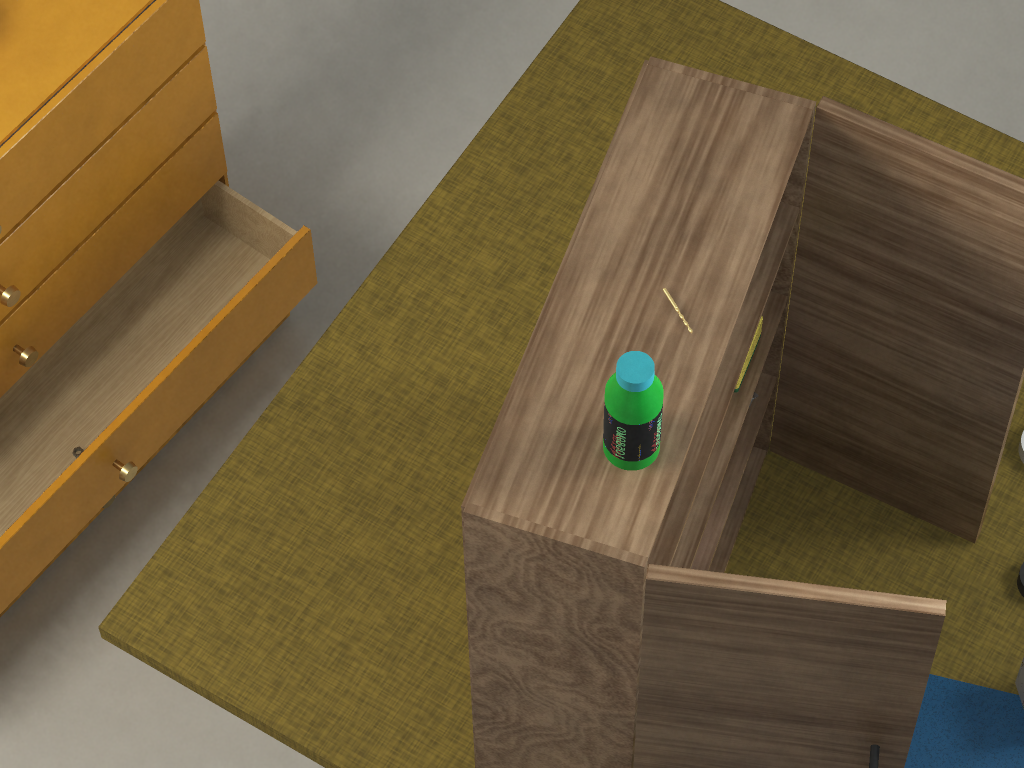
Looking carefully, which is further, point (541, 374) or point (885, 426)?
point (885, 426)

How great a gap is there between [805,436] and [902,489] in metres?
0.114

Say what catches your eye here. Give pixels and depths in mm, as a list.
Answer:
- bottle (633,413): 2211 mm

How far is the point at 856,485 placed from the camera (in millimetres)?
2961

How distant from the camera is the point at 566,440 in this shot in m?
2.302

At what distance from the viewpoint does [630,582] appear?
2271mm

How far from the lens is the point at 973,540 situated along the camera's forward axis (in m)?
2.931

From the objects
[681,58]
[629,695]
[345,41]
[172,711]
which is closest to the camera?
[629,695]

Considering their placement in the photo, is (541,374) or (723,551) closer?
(541,374)

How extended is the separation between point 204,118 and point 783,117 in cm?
134.4

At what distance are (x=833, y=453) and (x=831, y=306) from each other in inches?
10.40

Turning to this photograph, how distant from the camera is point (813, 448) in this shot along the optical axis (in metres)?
2.945

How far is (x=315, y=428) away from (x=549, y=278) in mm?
316

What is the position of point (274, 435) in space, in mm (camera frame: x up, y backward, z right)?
(-55, -3015, -254)

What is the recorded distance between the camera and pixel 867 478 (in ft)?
9.641

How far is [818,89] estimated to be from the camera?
127.81 inches

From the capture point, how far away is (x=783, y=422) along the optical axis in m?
2.934

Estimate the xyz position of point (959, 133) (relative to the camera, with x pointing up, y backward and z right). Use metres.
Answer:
(0.286, -3.212, 0.510)
